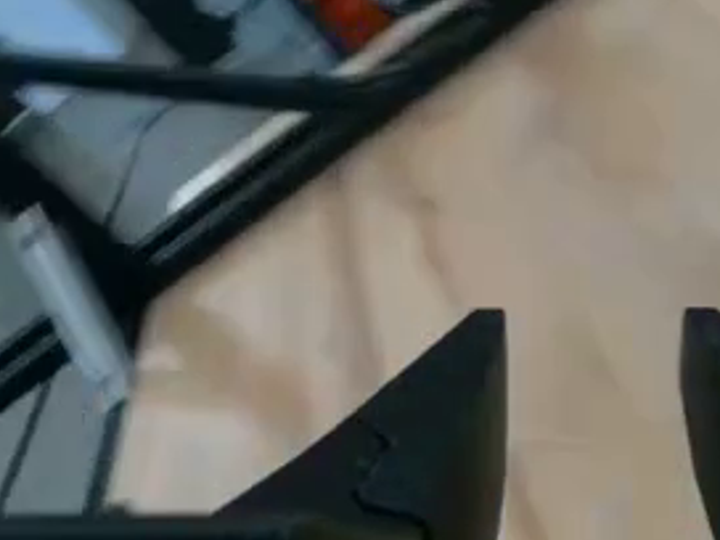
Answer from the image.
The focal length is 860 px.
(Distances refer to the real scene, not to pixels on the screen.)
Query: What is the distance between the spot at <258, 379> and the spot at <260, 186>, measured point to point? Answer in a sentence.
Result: I get 200 mm.
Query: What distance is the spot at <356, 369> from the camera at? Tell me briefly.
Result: Roughly 430 mm from the viewpoint.
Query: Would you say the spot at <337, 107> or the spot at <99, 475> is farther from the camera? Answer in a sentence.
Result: The more distant is the spot at <337, 107>.
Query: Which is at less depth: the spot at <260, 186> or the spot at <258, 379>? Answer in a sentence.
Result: Pretty sure it's the spot at <258, 379>.
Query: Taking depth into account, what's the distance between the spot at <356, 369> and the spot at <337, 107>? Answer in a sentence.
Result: I get 247 mm.
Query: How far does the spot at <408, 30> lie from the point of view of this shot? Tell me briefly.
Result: Approximately 683 mm.
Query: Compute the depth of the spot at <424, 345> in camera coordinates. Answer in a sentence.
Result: It's 405 mm away.
